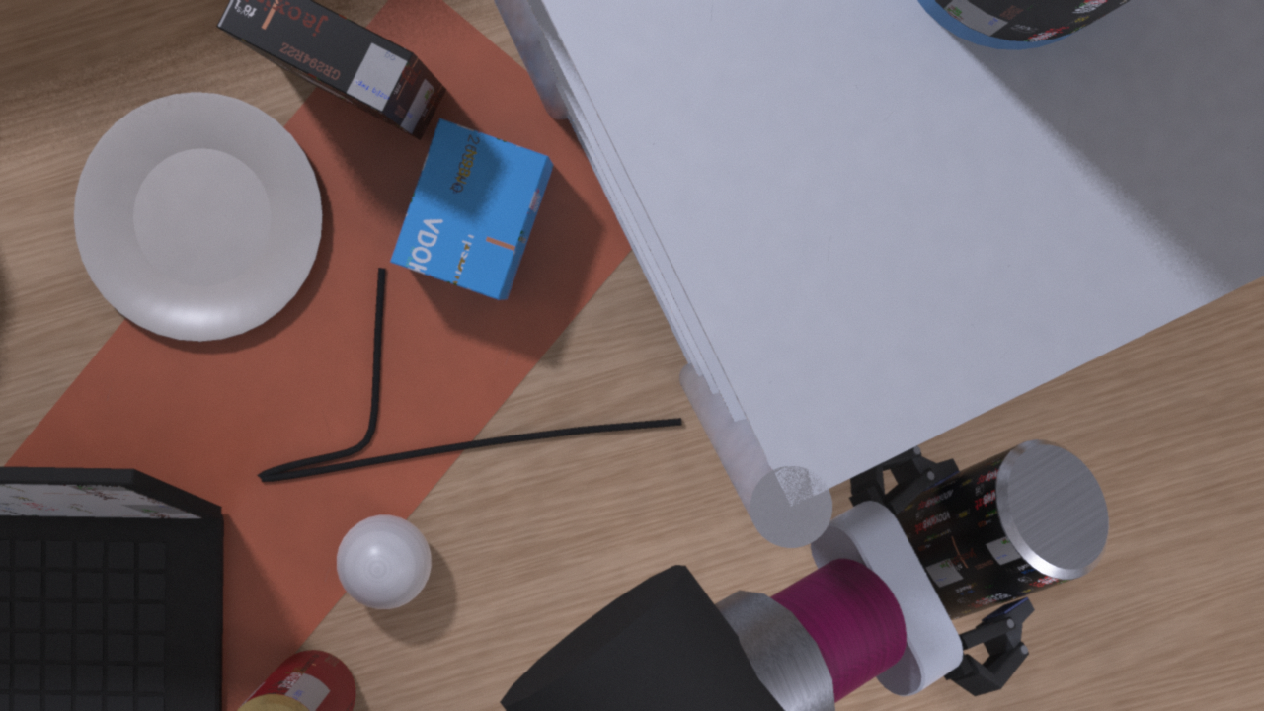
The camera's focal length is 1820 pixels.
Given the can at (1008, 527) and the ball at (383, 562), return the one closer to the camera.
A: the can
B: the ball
A
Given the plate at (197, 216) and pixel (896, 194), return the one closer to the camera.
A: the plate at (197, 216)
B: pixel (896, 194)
B
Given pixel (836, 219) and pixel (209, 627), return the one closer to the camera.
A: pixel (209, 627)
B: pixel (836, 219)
B
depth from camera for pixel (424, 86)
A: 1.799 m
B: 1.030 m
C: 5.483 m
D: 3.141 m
B
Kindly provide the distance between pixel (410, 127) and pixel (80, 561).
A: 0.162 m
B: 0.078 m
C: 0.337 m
C
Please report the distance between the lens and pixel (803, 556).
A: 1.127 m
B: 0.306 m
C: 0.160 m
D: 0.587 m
A
